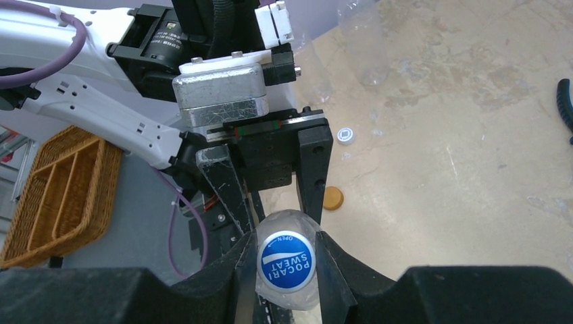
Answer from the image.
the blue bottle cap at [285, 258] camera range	129 millimeters.
